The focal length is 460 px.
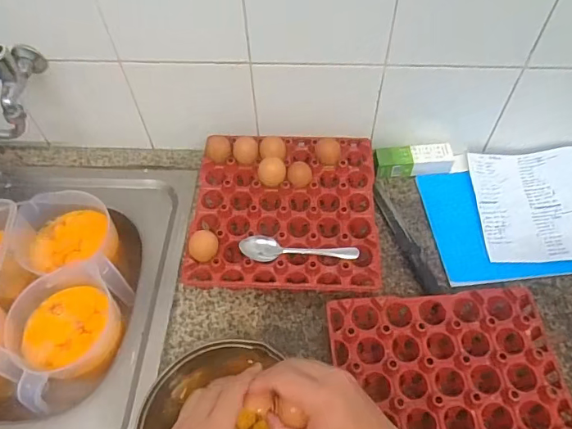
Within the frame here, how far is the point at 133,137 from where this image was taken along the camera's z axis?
0.865m

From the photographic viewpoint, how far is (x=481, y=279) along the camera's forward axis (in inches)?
27.91

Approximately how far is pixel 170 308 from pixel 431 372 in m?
0.383

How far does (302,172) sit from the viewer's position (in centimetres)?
75.4

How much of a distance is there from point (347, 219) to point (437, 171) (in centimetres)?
20.4

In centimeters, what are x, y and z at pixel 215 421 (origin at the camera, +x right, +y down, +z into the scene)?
(-6.4, 18.9, 42.3)

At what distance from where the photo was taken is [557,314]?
675 millimetres

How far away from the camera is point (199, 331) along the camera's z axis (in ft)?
2.228

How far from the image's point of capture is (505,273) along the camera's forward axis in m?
0.710

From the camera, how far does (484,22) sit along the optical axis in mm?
611

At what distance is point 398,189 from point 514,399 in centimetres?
37.8

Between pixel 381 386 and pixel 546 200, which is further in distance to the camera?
pixel 546 200

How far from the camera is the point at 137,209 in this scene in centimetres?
83.0

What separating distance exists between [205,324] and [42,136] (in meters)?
0.499

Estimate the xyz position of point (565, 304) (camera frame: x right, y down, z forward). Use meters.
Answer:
(0.412, 0.133, 0.684)

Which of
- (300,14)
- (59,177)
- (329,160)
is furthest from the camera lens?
(59,177)

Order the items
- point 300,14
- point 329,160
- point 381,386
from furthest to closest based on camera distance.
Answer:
point 329,160, point 300,14, point 381,386

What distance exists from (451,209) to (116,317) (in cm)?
56.2

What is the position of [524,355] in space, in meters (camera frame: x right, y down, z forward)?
(0.311, 0.185, 0.605)

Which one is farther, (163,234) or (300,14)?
(163,234)

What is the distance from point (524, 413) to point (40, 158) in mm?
900

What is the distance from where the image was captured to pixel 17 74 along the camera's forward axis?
2.231ft

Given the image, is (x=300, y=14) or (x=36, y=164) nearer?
(x=300, y=14)
